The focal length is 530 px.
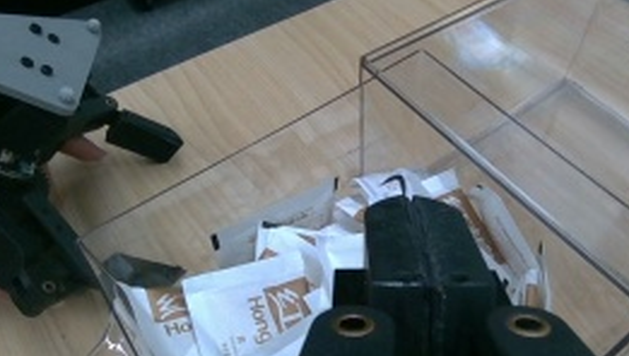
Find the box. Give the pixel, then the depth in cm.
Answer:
(625, 145), 32.8 cm

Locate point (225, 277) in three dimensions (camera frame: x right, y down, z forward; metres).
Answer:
(-0.035, 0.040, 0.212)

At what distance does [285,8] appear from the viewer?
1419 mm

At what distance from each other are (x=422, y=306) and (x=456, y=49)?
206 millimetres

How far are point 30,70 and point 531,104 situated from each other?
0.972 feet

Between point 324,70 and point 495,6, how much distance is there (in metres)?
0.160

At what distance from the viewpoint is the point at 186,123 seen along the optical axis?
36.8 cm

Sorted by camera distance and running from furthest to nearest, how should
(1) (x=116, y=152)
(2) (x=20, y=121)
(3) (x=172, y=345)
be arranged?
(1) (x=116, y=152) > (2) (x=20, y=121) > (3) (x=172, y=345)

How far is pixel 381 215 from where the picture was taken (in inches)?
4.53

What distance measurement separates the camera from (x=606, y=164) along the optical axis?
31.8 cm

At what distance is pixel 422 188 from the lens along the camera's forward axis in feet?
0.827

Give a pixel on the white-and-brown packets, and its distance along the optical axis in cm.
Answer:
(247, 321), 20.3 cm

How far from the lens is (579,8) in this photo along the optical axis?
0.307 metres

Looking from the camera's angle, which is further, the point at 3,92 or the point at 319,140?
the point at 319,140

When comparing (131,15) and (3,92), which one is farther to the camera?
(131,15)

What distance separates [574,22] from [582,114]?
0.215 feet

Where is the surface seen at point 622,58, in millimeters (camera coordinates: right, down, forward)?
(198, -77, 323)

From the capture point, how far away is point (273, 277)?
21.6 cm

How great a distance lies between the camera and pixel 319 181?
259 mm
